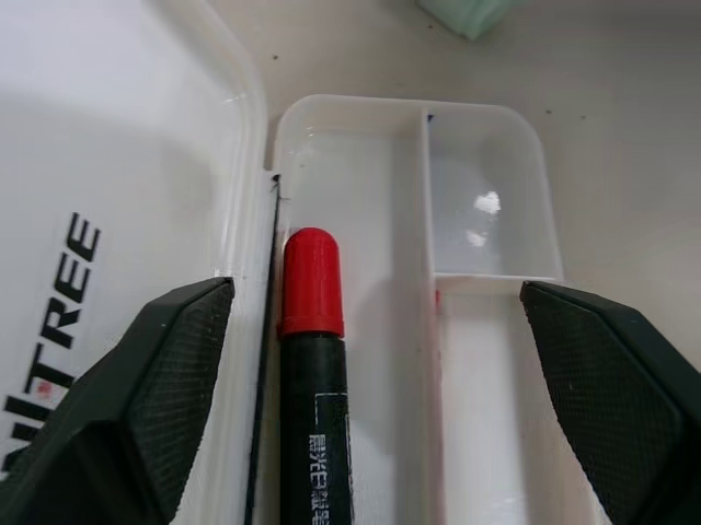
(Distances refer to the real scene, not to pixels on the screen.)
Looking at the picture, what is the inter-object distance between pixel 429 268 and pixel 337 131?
0.063 metres

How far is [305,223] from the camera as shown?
0.143 m

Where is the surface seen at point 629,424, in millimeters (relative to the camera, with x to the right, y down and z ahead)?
(43, 25, 66)

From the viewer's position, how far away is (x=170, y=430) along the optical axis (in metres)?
0.068

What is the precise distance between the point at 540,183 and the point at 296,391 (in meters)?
0.102

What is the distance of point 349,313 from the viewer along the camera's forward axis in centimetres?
13.4

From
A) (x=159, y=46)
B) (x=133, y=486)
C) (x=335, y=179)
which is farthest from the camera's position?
(x=335, y=179)

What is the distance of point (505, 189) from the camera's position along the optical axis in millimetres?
148

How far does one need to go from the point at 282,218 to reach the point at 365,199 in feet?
0.094

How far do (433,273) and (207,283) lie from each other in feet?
0.214

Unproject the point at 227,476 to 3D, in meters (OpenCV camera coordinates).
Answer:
(-0.034, 0.058, 0.117)

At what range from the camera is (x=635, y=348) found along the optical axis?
6.6 centimetres

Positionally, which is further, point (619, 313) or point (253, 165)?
point (253, 165)

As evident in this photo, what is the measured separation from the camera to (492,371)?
0.128m

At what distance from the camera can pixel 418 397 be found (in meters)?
0.126

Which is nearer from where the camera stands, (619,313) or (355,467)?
(619,313)

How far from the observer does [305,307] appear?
122mm
